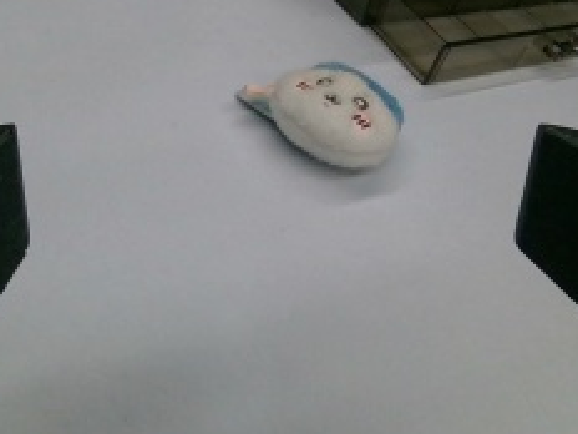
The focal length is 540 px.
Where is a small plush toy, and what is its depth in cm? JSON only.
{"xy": [335, 110], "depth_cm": 25.0}
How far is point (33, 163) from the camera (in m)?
0.241
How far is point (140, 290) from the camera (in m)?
0.204
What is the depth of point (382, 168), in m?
0.273
